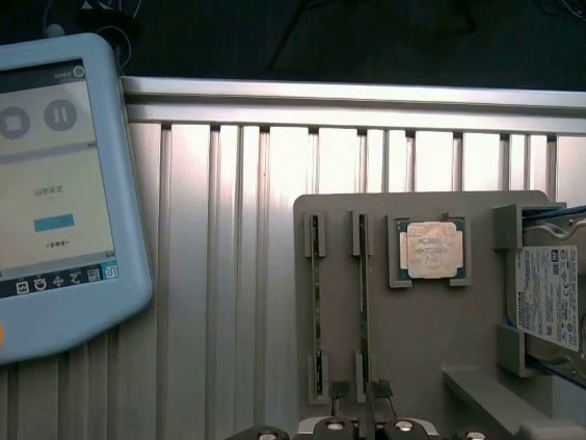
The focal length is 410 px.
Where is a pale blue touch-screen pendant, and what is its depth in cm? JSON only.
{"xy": [52, 199], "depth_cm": 29.6}
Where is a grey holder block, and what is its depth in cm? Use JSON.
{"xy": [416, 344], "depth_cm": 32.8}
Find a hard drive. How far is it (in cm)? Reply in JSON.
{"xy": [578, 302], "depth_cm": 23.4}
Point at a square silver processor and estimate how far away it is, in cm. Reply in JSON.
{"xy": [434, 251], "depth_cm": 31.4}
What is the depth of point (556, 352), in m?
0.257
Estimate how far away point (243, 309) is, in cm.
33.0
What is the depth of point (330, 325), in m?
0.326
